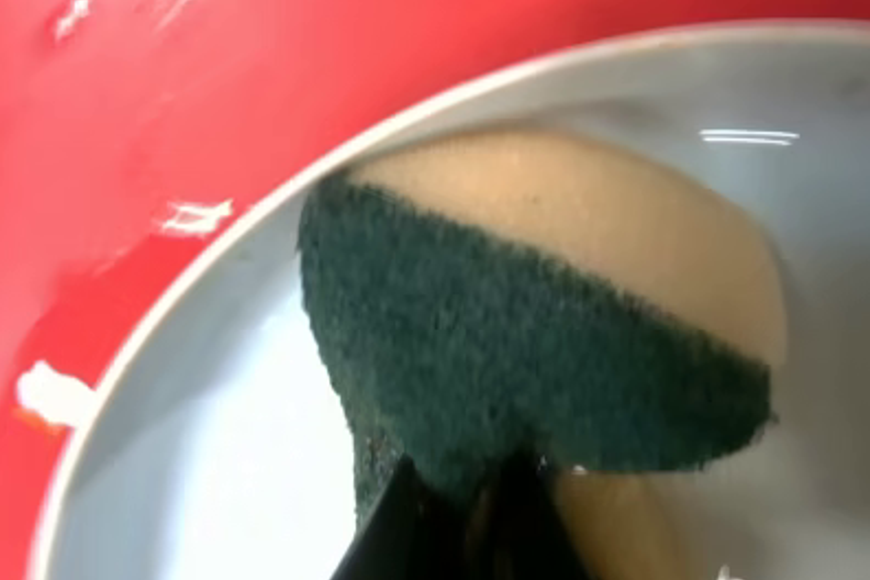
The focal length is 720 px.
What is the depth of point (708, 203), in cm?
9.1
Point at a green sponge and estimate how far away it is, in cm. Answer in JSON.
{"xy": [502, 341], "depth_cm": 8.8}
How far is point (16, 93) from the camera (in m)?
0.10
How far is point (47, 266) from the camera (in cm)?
10.2
